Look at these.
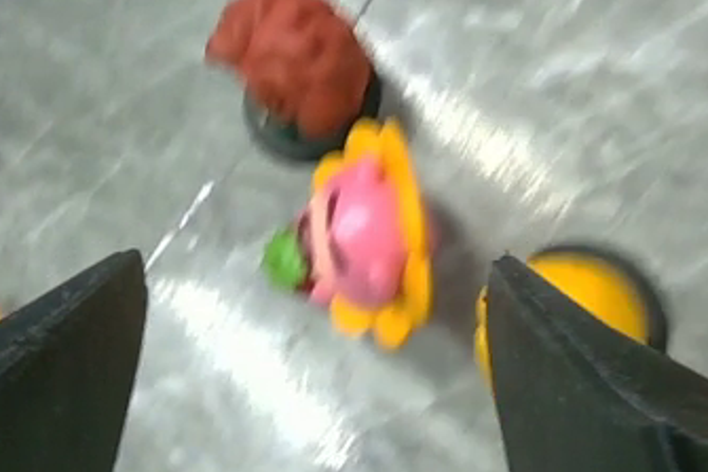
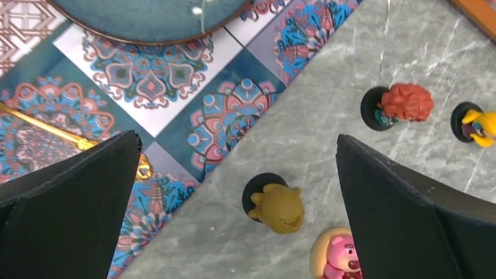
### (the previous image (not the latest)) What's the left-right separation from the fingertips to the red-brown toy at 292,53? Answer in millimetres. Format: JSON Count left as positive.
{"left_mm": 7}

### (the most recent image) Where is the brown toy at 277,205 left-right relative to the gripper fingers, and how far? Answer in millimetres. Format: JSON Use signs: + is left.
{"left_mm": -27}

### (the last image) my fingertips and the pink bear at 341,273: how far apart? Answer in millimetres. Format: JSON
{"value_mm": 227}

